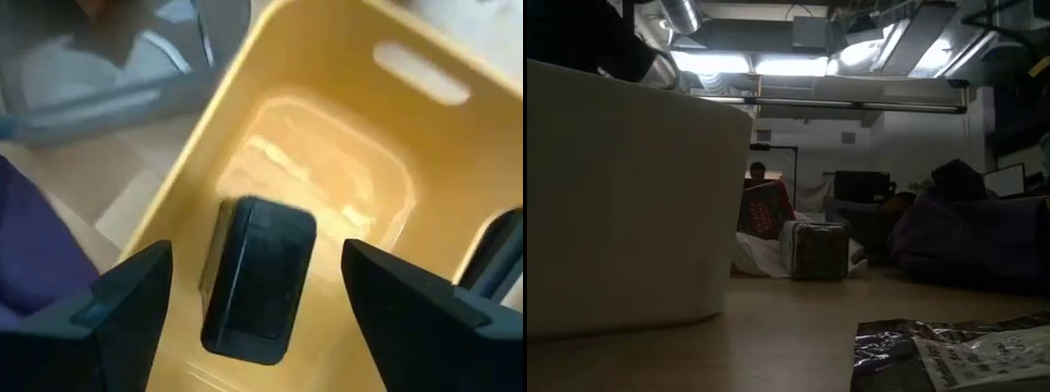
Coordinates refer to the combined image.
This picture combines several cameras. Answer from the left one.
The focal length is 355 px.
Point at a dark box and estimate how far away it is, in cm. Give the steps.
Position in the image: (257, 277)
Edges: (232, 357), (273, 201)
Span in pixels = sqrt((273 - 232)^2 + (357 - 201)^2) = 161 px
Real span: about 5.8 cm
Depth = focal length * real span / span in pixels = 355 * 5.8 / 161 = 12.8 cm
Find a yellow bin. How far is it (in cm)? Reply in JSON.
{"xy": [361, 141], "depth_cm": 21.7}
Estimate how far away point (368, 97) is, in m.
0.19
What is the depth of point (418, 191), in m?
0.21
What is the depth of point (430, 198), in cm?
20.8
